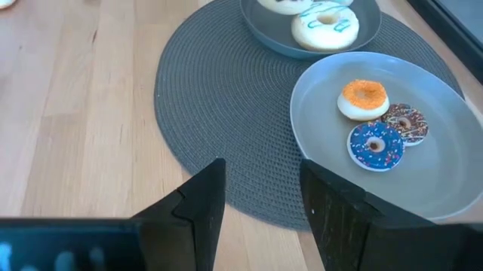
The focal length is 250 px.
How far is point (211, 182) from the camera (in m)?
0.081
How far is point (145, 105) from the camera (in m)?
0.271
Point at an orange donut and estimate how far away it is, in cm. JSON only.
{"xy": [364, 91], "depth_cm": 25.3}
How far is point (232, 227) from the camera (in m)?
0.211
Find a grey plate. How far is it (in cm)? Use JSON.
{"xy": [433, 184], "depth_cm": 22.9}
